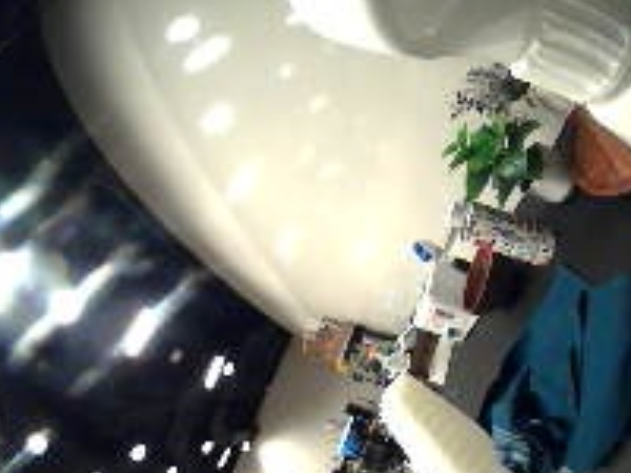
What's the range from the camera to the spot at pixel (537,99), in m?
Measured from the camera, the spot at pixel (537,99) is 0.278m away.
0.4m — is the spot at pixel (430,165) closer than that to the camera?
No.
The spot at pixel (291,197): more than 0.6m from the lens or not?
Yes.
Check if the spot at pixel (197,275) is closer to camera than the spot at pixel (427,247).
No.
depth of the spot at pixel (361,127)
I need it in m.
The z-distance from the camera to the spot at pixel (361,127) is 0.748m.
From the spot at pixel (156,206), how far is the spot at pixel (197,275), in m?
The Euclidean distance from the spot at pixel (156,206) to the spot at pixel (197,275) measures 1.381m.
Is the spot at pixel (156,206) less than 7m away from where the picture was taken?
Yes.
